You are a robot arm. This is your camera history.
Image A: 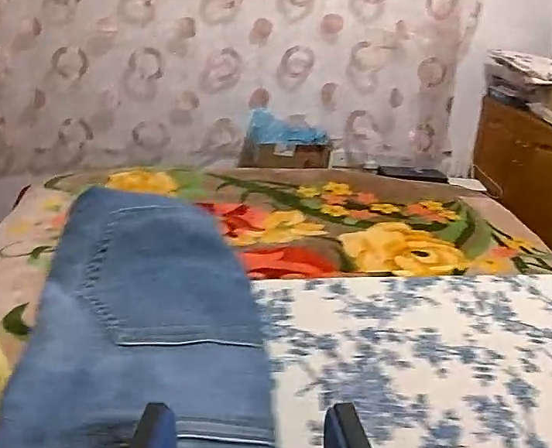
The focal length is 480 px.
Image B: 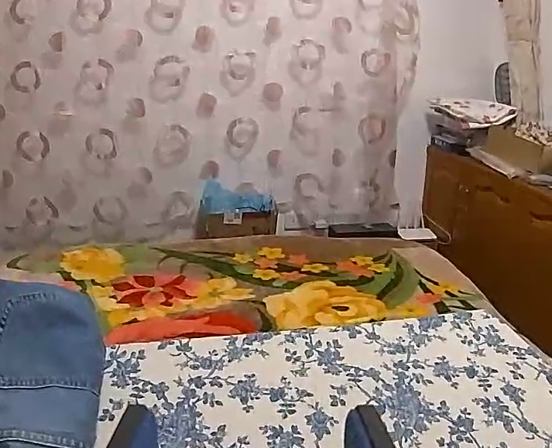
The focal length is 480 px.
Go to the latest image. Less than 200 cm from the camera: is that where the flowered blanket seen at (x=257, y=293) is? yep
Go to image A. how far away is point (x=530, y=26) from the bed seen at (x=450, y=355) about 236 cm
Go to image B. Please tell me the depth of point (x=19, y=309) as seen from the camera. about 45 cm
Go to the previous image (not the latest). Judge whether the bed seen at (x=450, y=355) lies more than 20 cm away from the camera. yep
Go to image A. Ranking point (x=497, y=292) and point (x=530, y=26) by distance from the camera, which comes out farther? point (x=530, y=26)
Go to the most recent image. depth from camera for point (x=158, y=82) about 201 cm
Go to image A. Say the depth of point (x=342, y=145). about 217 cm
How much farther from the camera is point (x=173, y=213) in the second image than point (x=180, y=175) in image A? 82 cm
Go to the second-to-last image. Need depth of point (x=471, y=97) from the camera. about 219 cm
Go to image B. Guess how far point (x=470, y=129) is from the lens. about 202 cm
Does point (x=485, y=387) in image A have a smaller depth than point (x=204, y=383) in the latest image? yep
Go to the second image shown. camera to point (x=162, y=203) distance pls about 217 cm
